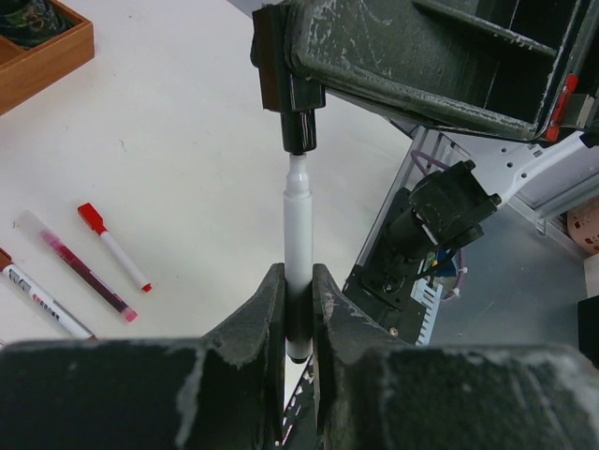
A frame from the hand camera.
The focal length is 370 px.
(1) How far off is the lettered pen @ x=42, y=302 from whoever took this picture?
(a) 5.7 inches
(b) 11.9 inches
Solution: b
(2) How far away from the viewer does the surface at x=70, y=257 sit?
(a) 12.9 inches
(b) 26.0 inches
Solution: a
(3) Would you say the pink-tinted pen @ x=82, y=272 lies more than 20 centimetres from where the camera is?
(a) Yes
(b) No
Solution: a
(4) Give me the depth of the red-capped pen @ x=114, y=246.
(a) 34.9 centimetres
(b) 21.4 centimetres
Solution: a
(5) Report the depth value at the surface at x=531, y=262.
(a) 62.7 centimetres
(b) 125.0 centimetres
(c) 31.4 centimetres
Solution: a
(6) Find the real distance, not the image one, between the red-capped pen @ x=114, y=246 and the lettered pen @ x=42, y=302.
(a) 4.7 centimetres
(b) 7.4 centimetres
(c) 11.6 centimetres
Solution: b
